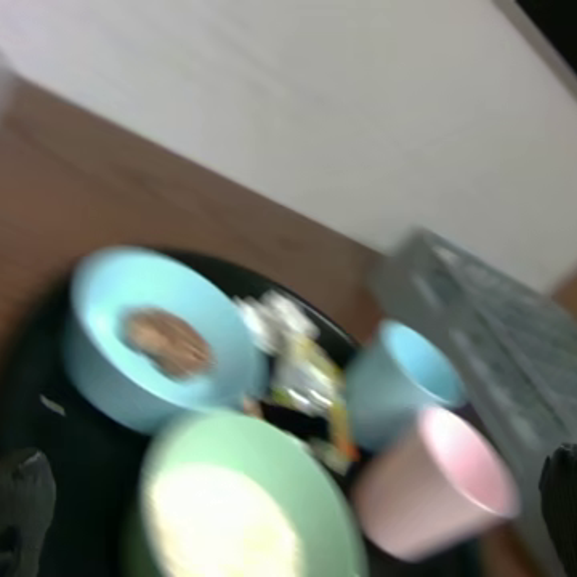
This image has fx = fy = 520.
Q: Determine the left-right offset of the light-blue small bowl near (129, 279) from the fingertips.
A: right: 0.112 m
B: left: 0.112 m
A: B: left: 0.112 m
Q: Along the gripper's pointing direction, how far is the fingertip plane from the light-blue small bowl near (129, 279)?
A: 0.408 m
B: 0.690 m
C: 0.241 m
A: C: 0.241 m
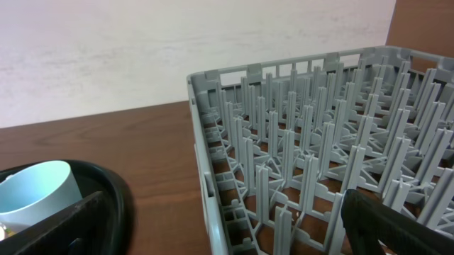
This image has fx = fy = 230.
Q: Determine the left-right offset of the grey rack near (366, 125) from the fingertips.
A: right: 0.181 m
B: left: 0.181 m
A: A: right: 0.181 m
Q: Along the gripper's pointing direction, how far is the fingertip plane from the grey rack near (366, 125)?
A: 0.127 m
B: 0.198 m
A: B: 0.198 m
